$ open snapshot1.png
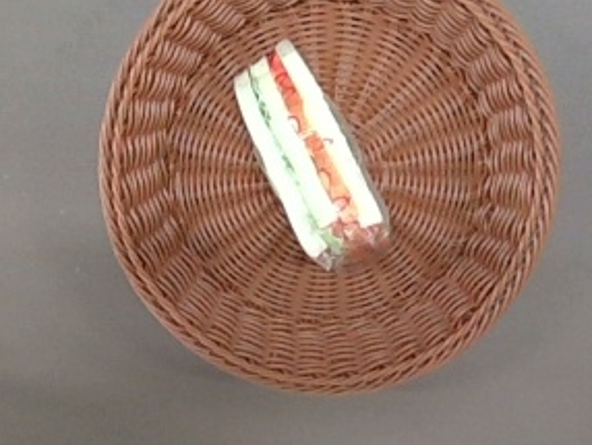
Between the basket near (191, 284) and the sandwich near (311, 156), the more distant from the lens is the basket.
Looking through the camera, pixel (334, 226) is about 450 millimetres away.
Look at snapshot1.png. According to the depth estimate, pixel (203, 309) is 557 millimetres from the camera.
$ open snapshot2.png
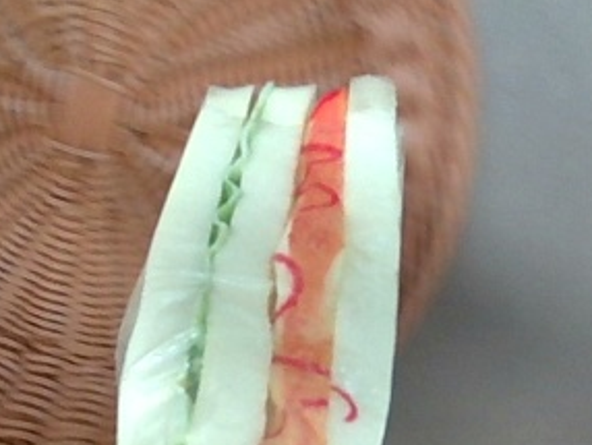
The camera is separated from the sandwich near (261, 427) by 134 millimetres.
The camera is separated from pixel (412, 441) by 353 millimetres.
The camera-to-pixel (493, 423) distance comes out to 346 millimetres.
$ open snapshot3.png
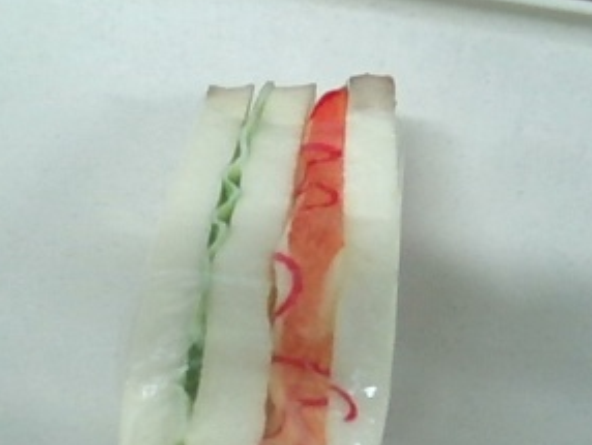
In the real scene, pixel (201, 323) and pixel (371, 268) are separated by 34 millimetres, point to point.
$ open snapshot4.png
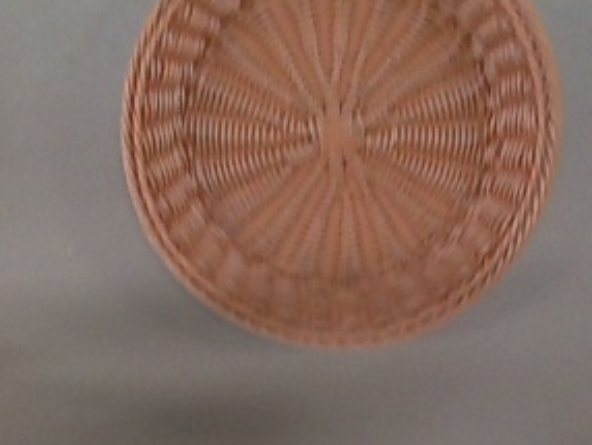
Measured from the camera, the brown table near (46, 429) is 644 millimetres away.
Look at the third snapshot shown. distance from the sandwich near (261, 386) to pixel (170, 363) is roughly 17 millimetres
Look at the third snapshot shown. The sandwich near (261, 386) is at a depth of 138 millimetres.
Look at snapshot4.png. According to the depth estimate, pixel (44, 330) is 631 millimetres from the camera.
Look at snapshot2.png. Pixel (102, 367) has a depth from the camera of 356 millimetres.
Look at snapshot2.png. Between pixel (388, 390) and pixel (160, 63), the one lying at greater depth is pixel (160, 63).
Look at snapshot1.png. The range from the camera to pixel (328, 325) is 577 millimetres.
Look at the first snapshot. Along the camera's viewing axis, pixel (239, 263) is 573 millimetres out.
